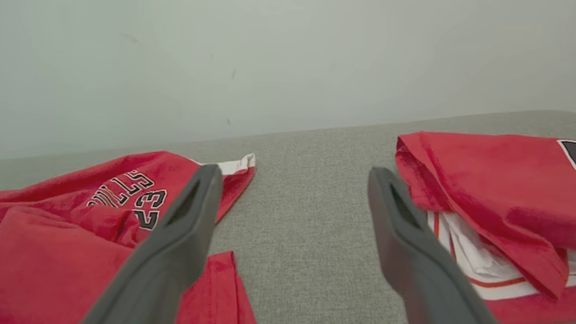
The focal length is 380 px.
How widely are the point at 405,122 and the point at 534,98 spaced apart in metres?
0.414

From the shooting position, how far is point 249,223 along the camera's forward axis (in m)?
0.302

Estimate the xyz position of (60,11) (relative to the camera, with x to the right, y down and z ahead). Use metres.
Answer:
(-0.386, -0.254, 0.611)

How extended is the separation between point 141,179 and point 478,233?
0.266 m

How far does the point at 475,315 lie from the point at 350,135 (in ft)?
1.204

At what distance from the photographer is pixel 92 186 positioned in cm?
32.8

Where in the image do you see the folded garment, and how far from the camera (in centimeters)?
[558,215], 20.7 centimeters

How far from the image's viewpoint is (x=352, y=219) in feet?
0.964

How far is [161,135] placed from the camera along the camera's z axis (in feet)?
2.445

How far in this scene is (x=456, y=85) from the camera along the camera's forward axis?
26.57 inches

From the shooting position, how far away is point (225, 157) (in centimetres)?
40.6

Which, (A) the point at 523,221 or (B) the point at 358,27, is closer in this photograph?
(A) the point at 523,221

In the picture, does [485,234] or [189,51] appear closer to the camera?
[485,234]

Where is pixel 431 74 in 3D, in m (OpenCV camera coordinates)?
(0.262, -0.160, 0.664)

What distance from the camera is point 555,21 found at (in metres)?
0.601

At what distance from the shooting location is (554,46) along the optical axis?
62.6 centimetres

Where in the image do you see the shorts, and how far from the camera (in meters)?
(3,260), 0.231 meters

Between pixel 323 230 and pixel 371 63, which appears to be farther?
pixel 371 63

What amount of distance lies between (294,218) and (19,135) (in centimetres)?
71.7
